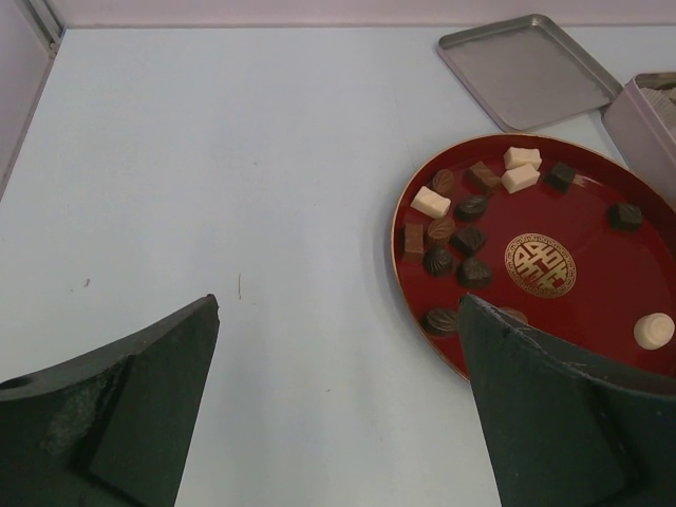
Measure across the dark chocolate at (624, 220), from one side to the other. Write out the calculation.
Actual span ≈ 2.8 cm
Edges: (624, 203), (624, 230)
Span in the image = 230 - 203 = 27 px
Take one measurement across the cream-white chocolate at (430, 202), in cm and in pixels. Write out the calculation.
Actual span ≈ 3.6 cm
Edges: (415, 195), (447, 211)
Span in the image = sqrt((447 - 415)^2 + (211 - 195)^2) = 36 px
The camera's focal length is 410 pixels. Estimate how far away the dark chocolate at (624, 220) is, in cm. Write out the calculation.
Distance = focal length * actual span / span in the image = 410 * 2.8 / 27 = 42.5 cm
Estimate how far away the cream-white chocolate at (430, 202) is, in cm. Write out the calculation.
Distance = focal length * actual span / span in the image = 410 * 3.6 / 36 = 41.0 cm
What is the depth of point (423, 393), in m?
0.343
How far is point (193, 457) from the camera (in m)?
0.313
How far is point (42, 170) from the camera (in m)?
0.435
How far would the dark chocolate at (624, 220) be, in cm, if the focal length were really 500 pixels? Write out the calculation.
Distance = focal length * actual span / span in the image = 500 * 2.8 / 27 = 51.9 cm
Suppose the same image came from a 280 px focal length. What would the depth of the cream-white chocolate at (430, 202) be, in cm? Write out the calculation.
Distance = focal length * actual span / span in the image = 280 * 3.6 / 36 = 28.0 cm
